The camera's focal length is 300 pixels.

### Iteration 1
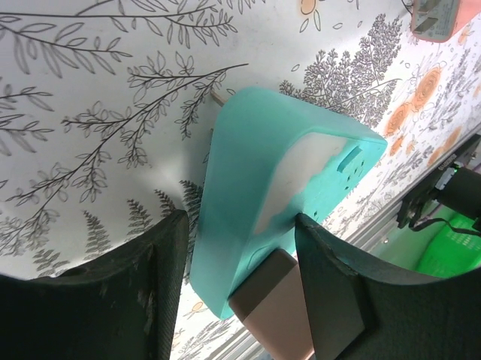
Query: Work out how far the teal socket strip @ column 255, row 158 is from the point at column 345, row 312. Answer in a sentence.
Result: A straight line from the teal socket strip @ column 255, row 158 to the point at column 345, row 312 would be 5.2 cm long.
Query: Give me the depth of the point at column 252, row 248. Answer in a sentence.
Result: The camera sees the point at column 252, row 248 at a depth of 12.8 cm.
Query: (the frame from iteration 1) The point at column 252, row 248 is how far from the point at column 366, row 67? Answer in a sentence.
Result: A straight line from the point at column 366, row 67 to the point at column 252, row 248 would be 14.0 cm long.

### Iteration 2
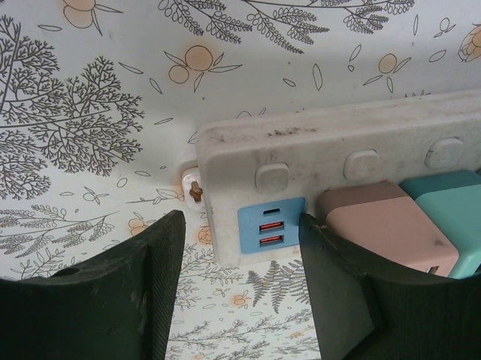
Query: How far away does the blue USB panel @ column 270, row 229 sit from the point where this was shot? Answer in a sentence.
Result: From where the picture was taken, the blue USB panel @ column 270, row 229 is about 15.0 cm away.
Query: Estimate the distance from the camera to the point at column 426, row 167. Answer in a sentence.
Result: From the lens, the point at column 426, row 167 is about 14.0 cm away.

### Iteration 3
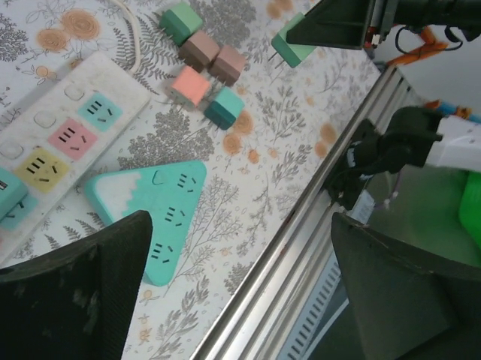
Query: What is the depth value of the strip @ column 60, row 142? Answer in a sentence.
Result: From the viewpoint of this photo, the strip @ column 60, row 142 is 29.3 cm away.

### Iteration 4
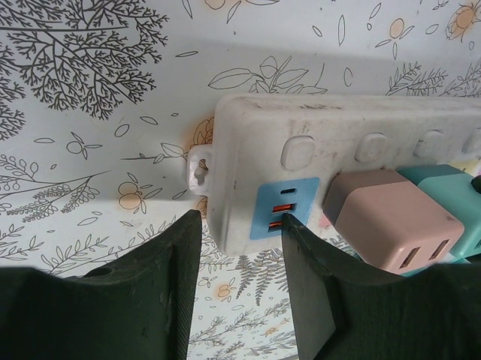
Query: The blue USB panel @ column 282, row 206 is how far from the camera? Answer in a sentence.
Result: The depth of the blue USB panel @ column 282, row 206 is 14.3 cm.
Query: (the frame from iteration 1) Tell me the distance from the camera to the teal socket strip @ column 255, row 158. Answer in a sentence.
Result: Along the camera's viewing axis, the teal socket strip @ column 255, row 158 is 9.8 cm out.
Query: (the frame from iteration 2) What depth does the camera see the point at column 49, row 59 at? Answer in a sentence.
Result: The point at column 49, row 59 sits 11.6 cm from the camera.

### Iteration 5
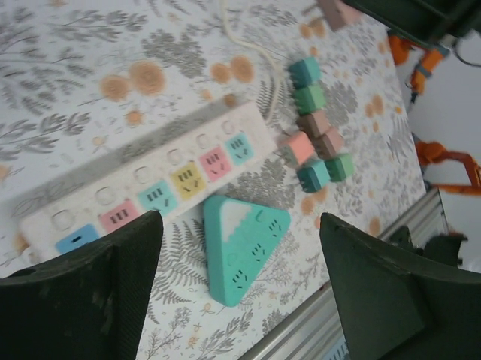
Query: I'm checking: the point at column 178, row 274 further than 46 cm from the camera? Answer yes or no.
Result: no
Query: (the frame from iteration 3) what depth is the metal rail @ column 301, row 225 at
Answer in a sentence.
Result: The camera is separated from the metal rail @ column 301, row 225 by 46.0 cm.
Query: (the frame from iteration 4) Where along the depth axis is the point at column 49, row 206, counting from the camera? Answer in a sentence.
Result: The point at column 49, row 206 lies at roughly 13.1 cm from the camera.
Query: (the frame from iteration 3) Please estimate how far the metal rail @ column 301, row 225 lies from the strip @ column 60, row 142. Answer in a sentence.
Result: The vector from the metal rail @ column 301, row 225 to the strip @ column 60, row 142 has a length of 34.1 cm.
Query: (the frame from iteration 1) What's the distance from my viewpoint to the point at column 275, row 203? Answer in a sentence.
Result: From where the picture was taken, the point at column 275, row 203 is about 11.2 cm away.
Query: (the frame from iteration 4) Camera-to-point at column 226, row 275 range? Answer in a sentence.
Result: The point at column 226, row 275 lies at roughly 20.6 cm from the camera.
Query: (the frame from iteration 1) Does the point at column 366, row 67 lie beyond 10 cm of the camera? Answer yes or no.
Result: yes
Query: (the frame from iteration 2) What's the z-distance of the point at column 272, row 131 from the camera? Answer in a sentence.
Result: From the lens, the point at column 272, row 131 is about 12.6 cm away.
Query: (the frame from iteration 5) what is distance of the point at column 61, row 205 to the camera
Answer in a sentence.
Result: Seen from the camera, the point at column 61, row 205 lies at a depth of 26.3 cm.
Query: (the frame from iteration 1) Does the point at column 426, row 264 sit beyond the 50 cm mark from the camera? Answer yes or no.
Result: yes
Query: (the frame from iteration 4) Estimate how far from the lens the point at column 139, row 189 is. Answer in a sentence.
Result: The point at column 139, row 189 sits 14.4 cm from the camera.
